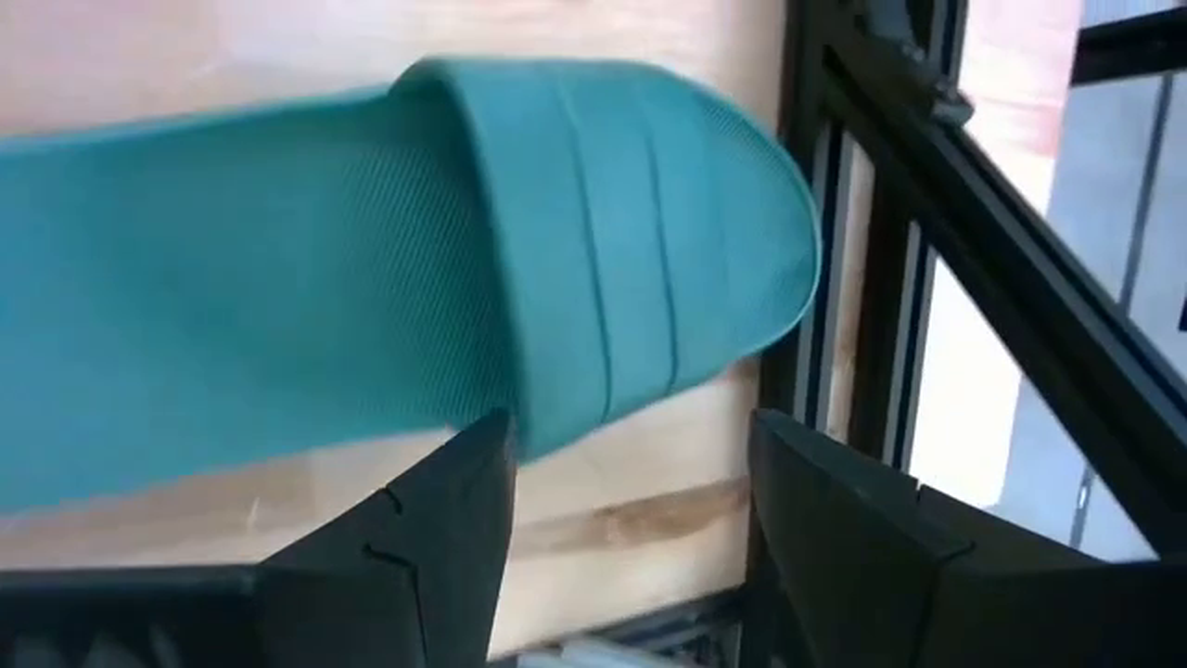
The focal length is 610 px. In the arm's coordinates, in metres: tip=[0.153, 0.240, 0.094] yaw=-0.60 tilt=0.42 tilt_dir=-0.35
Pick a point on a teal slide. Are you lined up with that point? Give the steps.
Teal slide: pixel (509, 232)
Where the gripper would land: (568, 368)
Gap right in the picture ≈ -0.013 m
Gap up in the picture ≈ 0.032 m
Picture right, in the arm's axes = (cos(yaw), sin(yaw)) = (cos(-0.60), sin(-0.60)) = (0.825, -0.565)
Picture up, in the arm's axes = (-sin(yaw), cos(yaw)) = (0.565, 0.825)
Move = gap right · picture right + gap up · picture up = -0.013 · (0.825, -0.565) + 0.032 · (0.565, 0.825) = (0.007, 0.034) m
Goal = tip + move = (0.153, 0.240) + (0.007, 0.034) = (0.160, 0.274) m
Distance to move = √(0.007² + 0.034²) = 0.035 m
Lined up (within 0.02 m)? 0.035 ≥ 0.02, so no
